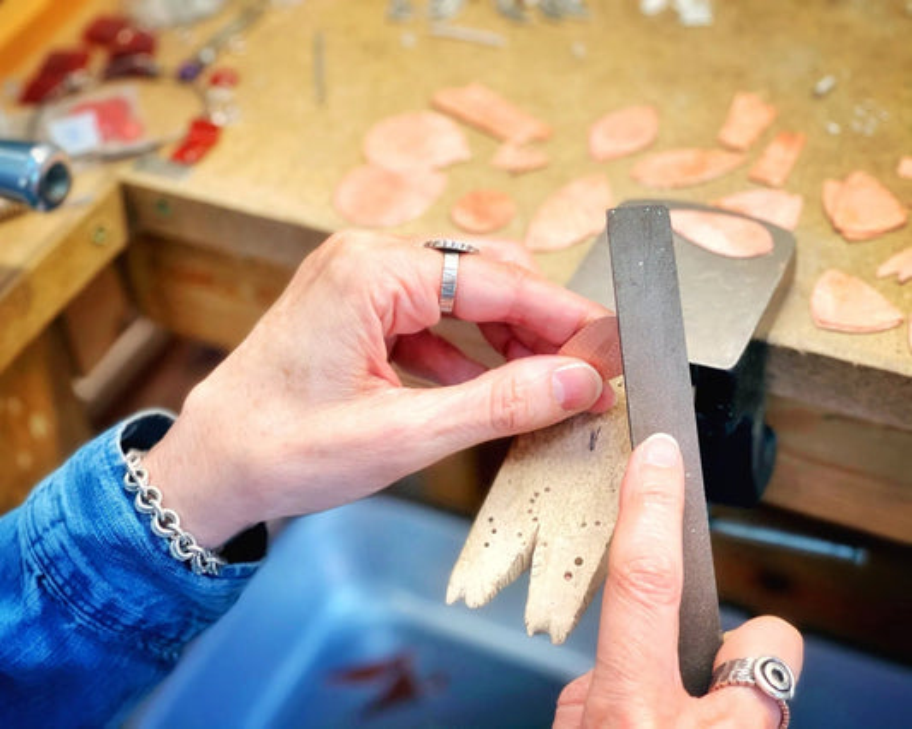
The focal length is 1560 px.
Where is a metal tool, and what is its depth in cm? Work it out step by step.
Pixel: (666, 404)
Edges: (632, 209), (704, 692)
Span in the image = sqrt((704 - 632)^2 + (692 - 209)^2) = 488 px
Real span ≈ 18.0 cm
Distance from the camera = focal length * real span / span in the image = 1560 * 18.0 / 488 = 57.5 cm
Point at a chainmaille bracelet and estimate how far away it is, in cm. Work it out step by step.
Pixel: (166, 521)
Edges: (127, 452), (214, 575)
Span in the image = sqrt((214 - 127)^2 + (575 - 452)^2) = 151 px
Real span ≈ 6.0 cm
Distance from the camera = focal length * real span / span in the image = 1560 * 6.0 / 151 = 62.0 cm
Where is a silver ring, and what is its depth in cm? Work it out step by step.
Pixel: (449, 267)
Edges: (447, 312), (450, 240)
Span in the image = sqrt((450 - 447)^2 + (312 - 240)^2) = 72 px
Real span ≈ 2.9 cm
Distance from the camera = focal length * real span / span in the image = 1560 * 2.9 / 72 = 62.8 cm
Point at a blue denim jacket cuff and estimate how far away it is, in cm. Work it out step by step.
Pixel: (120, 550)
Edges: (64, 466), (183, 644)
Span in the image = sqrt((183 - 64)^2 + (644 - 466)^2) = 214 px
Real span ≈ 8.6 cm
Distance from the camera = focal length * real span / span in the image = 1560 * 8.6 / 214 = 62.7 cm
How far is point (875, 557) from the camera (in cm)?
87.0
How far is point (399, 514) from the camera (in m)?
0.866
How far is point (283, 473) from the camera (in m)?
0.599
